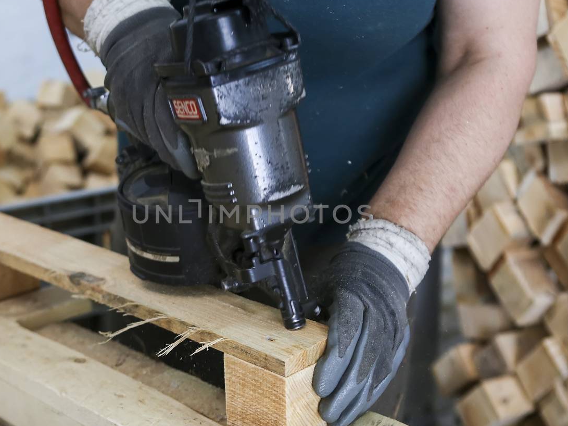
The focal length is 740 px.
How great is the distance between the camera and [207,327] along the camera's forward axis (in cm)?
101

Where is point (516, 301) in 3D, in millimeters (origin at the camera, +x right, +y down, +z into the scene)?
(654, 251, 2122)

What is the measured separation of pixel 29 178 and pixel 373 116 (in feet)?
7.12

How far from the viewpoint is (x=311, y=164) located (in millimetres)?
1499

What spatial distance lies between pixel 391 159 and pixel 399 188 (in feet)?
1.12

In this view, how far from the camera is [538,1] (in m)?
1.32

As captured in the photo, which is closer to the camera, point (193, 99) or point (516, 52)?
point (193, 99)

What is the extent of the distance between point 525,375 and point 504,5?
1220mm

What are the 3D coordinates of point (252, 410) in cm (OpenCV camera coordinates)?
(-4, 26, 96)

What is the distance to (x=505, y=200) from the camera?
215cm

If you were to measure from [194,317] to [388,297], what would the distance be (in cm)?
27

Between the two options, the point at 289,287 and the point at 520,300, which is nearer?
the point at 289,287

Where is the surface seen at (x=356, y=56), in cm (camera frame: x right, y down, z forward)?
(13, -28, 133)

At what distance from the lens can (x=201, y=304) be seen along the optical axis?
1.10 m

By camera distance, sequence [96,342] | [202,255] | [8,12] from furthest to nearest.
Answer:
[8,12] → [96,342] → [202,255]

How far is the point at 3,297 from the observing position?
1.43 m

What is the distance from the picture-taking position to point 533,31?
53.3 inches

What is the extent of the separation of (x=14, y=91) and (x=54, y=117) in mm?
629

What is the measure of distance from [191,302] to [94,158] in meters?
2.10

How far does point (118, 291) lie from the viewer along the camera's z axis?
3.78ft

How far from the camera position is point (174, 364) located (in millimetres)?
1206

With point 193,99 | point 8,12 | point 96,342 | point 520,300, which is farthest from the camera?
point 8,12

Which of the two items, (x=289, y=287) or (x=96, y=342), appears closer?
(x=289, y=287)
